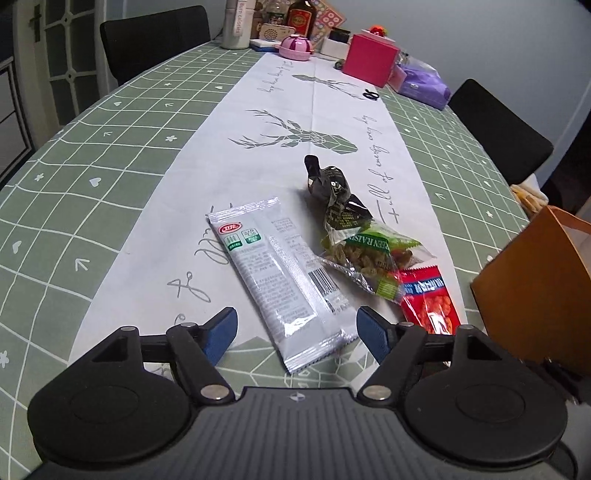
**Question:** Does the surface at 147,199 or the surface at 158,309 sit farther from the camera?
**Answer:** The surface at 147,199

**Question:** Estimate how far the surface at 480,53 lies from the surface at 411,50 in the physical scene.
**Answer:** About 0.283 metres

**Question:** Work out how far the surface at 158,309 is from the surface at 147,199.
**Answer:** About 0.109 metres

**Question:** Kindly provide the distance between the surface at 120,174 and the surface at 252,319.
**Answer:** About 0.201 metres

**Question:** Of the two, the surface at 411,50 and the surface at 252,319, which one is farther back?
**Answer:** The surface at 411,50

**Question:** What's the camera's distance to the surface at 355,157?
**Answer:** About 0.329 metres

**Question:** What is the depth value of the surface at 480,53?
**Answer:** About 0.656 metres

